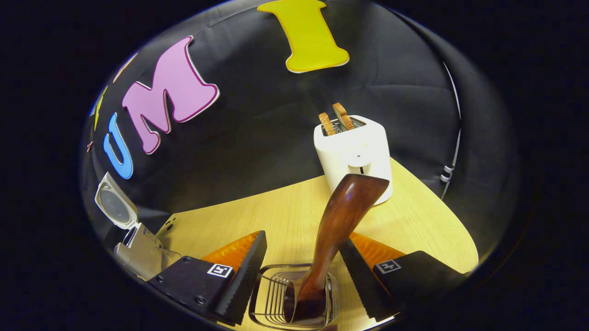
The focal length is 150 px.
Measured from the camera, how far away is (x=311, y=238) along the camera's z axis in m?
0.248

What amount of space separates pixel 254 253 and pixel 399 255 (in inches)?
4.43

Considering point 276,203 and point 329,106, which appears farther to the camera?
point 276,203

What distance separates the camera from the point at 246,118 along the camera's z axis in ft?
1.057

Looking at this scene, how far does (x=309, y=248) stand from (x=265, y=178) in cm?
27.7

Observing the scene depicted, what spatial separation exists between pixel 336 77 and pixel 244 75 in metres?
0.222

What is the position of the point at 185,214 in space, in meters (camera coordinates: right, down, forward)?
(-0.546, 0.248, 0.552)

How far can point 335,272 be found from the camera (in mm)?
164

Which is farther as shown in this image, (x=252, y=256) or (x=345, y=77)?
(x=345, y=77)

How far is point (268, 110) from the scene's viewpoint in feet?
1.048

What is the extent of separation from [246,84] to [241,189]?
0.360 metres

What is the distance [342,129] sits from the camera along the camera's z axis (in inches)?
11.95

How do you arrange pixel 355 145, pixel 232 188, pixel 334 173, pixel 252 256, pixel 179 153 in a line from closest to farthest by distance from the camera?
pixel 252 256 → pixel 355 145 → pixel 334 173 → pixel 179 153 → pixel 232 188

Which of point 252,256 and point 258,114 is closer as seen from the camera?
point 252,256

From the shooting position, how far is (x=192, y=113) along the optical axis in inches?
10.48

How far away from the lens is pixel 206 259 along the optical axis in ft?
0.244

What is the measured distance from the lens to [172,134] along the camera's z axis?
0.296m

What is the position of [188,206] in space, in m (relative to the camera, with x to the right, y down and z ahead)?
(-0.481, 0.186, 0.520)

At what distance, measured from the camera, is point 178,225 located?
0.485m

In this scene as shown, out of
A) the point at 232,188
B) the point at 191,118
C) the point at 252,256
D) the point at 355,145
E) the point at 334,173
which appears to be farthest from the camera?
the point at 232,188

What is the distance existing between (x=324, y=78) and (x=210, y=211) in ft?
2.065

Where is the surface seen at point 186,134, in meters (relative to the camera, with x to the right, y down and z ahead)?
(-0.295, -0.107, 0.309)

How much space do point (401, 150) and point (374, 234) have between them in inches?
12.39
